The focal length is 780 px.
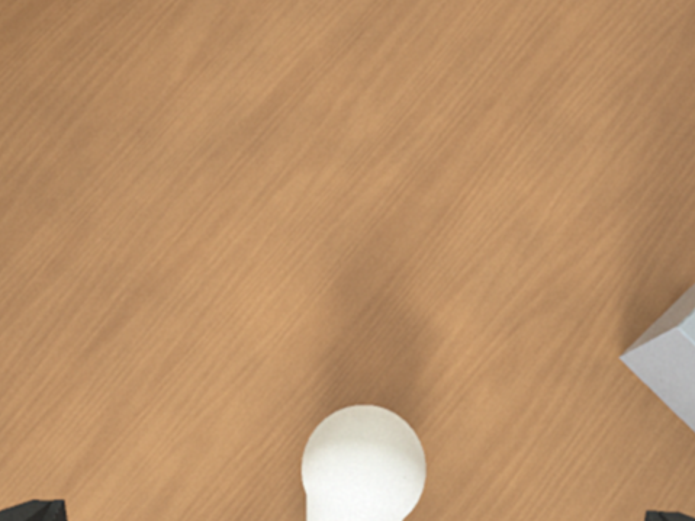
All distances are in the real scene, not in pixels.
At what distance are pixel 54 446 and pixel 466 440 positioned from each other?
153mm

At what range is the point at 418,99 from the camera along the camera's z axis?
1.043 ft

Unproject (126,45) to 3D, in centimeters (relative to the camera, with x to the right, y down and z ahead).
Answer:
(-9.4, -9.1, 33.3)

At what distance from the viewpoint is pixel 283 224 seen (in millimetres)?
307

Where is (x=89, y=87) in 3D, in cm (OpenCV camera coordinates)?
(-10.9, -7.3, 32.9)

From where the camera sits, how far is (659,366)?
258mm

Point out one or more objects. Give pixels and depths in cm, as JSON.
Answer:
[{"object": "bulb", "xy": [354, 505], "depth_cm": 24.1}]

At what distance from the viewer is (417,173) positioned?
30.9 cm

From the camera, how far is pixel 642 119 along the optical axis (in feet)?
1.015

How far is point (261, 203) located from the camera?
31.0 centimetres

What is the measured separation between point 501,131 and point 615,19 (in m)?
0.070

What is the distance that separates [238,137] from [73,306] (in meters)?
0.094

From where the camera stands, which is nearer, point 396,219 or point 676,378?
point 676,378

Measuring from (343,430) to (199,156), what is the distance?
133 mm

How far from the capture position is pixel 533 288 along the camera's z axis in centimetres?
29.4

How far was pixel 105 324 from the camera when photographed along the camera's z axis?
30.1 centimetres
